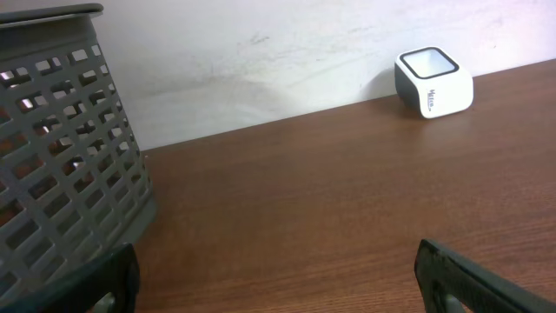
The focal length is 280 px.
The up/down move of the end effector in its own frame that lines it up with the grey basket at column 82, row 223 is 12 cm down.
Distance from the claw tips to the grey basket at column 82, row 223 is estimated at 29 cm.
